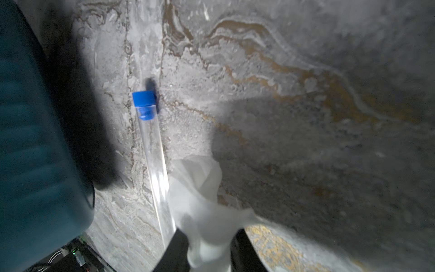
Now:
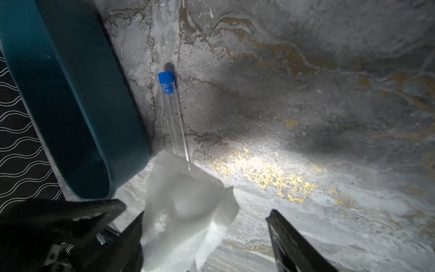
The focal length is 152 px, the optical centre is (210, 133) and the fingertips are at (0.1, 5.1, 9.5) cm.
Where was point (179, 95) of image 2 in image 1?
[161, 121]
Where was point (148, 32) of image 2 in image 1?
[124, 36]
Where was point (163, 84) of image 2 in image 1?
[138, 108]
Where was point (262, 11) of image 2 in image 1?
[288, 13]
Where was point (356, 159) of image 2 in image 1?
out of view
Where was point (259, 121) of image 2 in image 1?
[270, 179]
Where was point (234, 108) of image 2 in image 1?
[234, 153]
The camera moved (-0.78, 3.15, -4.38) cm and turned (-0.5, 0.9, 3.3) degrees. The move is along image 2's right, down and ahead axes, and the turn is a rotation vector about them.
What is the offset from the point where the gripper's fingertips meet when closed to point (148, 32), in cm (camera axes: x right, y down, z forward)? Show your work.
Match in image 1: (124, 36)
Lens distortion: small
With the camera's turn undone = (124, 36) rotated by (0.5, -0.9, -3.3) degrees = (115, 38)
Shift in x = 115 − 148 = -33 px
Pixels from centre = 115 − 210 = -95 px
Depth = (focal length × move right − pixels from centre × move ahead) / shift = (152 × (-0.78) − (-95) × (-4.38)) / (-33) = (-118.56 − 416.1) / (-33) = -534.66 / (-33) = 16.2 cm
Right of the camera ≈ -6.6 cm
Down from the camera ≈ -10.0 cm
Offset = (right, down, depth) − fingertips = (-6.6, -10.0, 16.2) − (0.1, 5.1, 9.5) = (-6.7, -15.1, 6.7) cm
Between the fingers? no
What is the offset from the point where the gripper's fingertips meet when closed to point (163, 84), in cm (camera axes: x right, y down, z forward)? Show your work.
Match in image 1: (138, 108)
Lens distortion: small
With the camera's turn undone = (138, 108) rotated by (0.5, -0.9, -3.3) degrees = (134, 111)
Shift in x = 134 − 163 = -29 px
Pixels from centre = 134 − 210 = -76 px
Depth = (focal length × move right − pixels from centre × move ahead) / shift = (152 × (-0.78) − (-76) × (-4.38)) / (-29) = (-118.56 − 332.88) / (-29) = -451.44 / (-29) = 15.6 cm
Right of the camera ≈ -4.9 cm
Down from the camera ≈ -4.6 cm
Offset = (right, down, depth) − fingertips = (-4.9, -4.6, 15.6) − (0.1, 5.1, 9.5) = (-5.0, -9.7, 6.1) cm
Between the fingers? no
